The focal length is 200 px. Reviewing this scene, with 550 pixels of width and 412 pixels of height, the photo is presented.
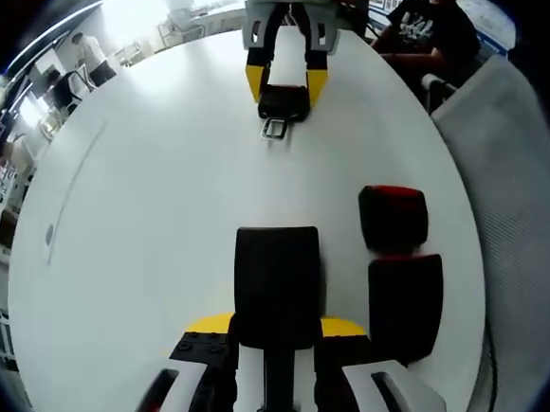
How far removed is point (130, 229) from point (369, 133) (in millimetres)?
269

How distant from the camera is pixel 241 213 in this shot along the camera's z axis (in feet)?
0.525

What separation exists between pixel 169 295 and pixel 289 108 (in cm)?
20.4

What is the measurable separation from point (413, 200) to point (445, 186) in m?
0.093

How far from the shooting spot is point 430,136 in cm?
19.3

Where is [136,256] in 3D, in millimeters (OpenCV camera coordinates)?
(-128, 44, 149)

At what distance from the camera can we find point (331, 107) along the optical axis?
0.215 metres

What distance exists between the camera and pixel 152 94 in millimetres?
284

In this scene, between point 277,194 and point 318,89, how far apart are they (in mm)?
123

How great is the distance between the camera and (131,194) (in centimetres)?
18.0

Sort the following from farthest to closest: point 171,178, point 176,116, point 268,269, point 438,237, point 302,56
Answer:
point 302,56, point 176,116, point 171,178, point 438,237, point 268,269

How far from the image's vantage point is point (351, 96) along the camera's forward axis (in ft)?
0.743

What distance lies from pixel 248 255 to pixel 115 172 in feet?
0.744

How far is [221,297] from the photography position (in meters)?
0.131

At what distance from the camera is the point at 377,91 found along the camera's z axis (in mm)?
235

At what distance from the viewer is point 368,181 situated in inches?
6.55

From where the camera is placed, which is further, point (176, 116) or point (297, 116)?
point (176, 116)

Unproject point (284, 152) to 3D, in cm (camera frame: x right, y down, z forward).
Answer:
(0.9, -5.0, 18.5)

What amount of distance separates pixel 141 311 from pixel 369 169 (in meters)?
0.242

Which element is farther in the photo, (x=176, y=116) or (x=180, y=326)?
(x=176, y=116)

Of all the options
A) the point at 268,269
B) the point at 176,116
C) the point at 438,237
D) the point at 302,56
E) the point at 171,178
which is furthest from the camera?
the point at 302,56

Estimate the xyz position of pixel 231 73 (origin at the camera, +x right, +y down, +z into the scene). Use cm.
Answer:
(-7.0, -22.1, 27.4)

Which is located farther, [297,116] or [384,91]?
[384,91]
